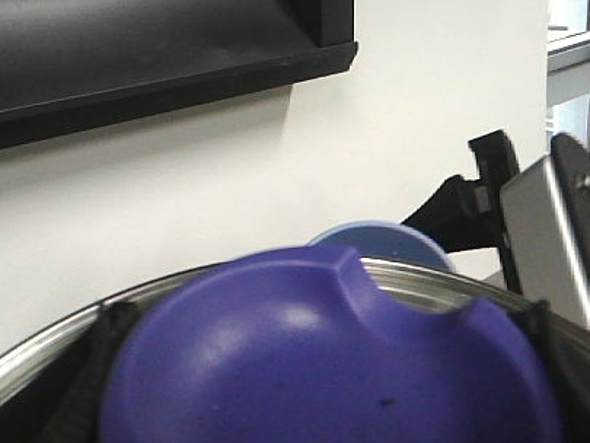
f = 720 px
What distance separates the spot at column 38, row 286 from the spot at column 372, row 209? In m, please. ~0.321 metres
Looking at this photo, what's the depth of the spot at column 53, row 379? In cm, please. Its depth is about 8.4 centimetres.
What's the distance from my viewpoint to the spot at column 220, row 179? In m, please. Close to 0.570 metres.
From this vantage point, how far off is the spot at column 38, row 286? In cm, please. 49.6 centimetres or so.
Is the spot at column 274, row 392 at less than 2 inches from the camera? no
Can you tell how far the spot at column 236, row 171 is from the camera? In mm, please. Around 578 millimetres.
